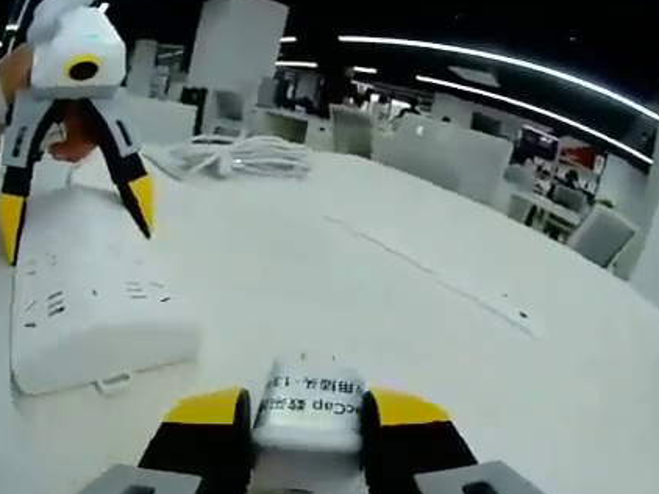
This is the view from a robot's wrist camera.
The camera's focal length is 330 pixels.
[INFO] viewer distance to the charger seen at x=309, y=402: 9.5 cm
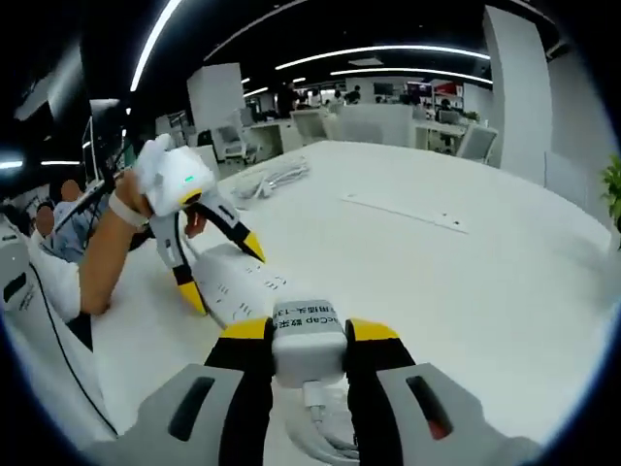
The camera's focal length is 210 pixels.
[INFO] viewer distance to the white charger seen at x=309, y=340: 8.2 cm
